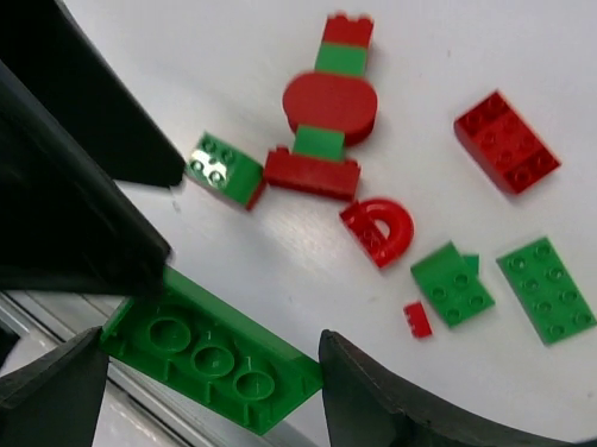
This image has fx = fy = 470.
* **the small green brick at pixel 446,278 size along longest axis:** 1.9 inches
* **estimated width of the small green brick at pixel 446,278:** 1.3 inches
